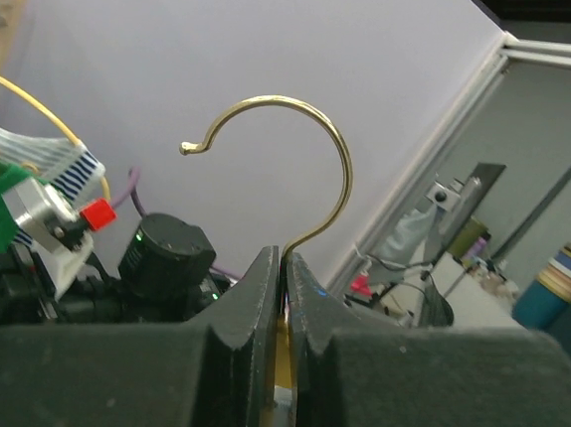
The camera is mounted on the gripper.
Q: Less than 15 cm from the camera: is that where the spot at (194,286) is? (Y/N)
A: N
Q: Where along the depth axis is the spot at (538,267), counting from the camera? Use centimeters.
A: 243.6 cm
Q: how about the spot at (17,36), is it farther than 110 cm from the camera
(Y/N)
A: N
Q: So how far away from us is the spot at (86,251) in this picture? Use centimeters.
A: 27.4 cm
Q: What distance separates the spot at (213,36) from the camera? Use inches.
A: 22.8 in
